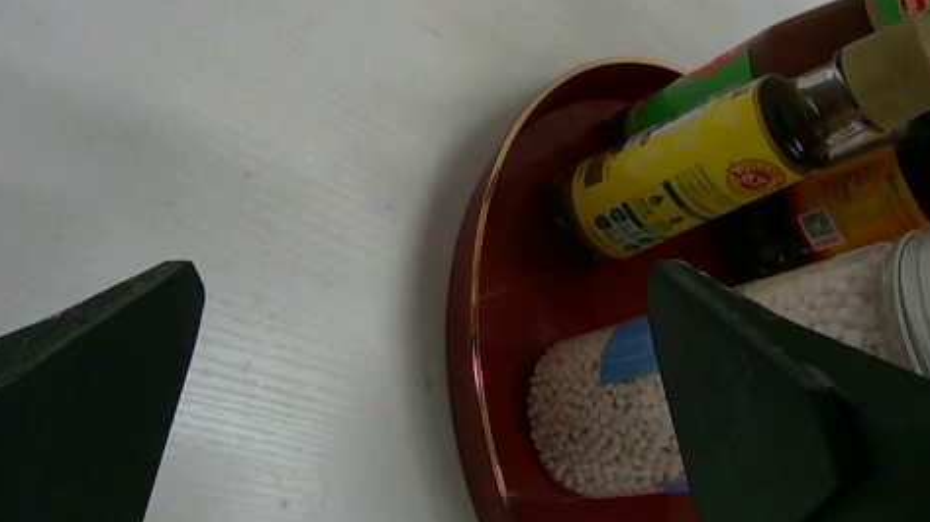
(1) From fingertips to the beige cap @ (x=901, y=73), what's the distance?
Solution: 163 millimetres.
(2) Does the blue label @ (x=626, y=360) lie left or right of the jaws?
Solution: Right.
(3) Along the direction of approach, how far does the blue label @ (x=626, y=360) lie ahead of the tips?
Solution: 35 millimetres.
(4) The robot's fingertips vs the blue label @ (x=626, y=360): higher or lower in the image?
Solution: Higher.
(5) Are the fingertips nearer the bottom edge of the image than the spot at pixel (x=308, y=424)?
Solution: No.
